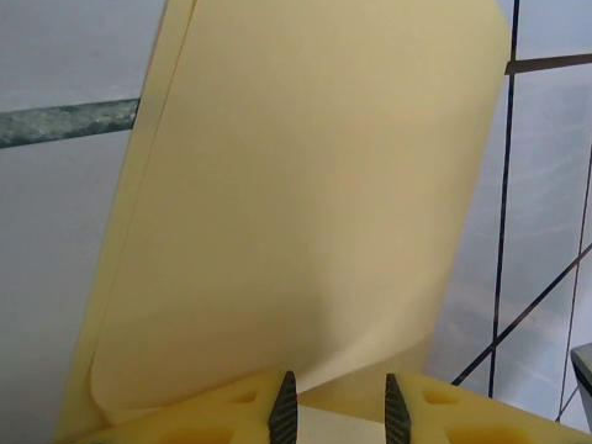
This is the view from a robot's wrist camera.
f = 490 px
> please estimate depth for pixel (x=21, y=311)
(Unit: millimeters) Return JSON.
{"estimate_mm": 63}
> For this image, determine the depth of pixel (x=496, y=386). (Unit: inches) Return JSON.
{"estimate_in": 7.5}
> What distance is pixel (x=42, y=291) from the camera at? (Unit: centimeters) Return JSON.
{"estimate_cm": 6.5}
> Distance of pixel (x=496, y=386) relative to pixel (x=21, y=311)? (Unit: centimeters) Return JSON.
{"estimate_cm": 17.9}
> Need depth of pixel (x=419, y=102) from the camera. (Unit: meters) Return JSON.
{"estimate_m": 0.115}
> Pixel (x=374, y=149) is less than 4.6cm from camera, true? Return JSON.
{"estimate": false}
